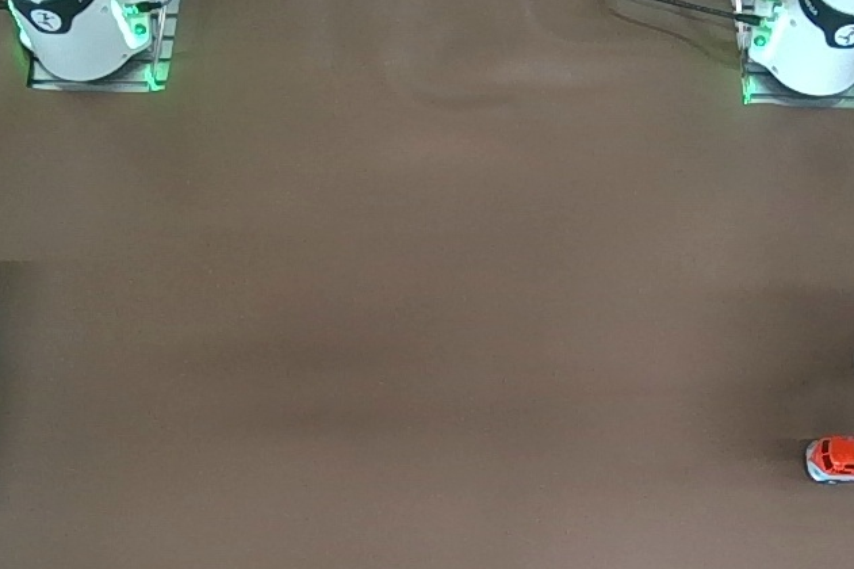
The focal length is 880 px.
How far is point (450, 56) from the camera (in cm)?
125.5
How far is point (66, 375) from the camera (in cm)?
111.5
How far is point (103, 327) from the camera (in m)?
1.140
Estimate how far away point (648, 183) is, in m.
1.199
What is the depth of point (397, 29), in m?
1.265
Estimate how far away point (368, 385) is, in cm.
110.9
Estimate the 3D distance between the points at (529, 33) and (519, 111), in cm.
11.7
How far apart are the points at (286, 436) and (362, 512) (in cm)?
13.5
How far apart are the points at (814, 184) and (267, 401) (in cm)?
78.9
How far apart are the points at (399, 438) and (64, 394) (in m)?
0.427
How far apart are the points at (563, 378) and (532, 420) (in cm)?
6.7
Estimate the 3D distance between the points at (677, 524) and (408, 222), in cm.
52.2
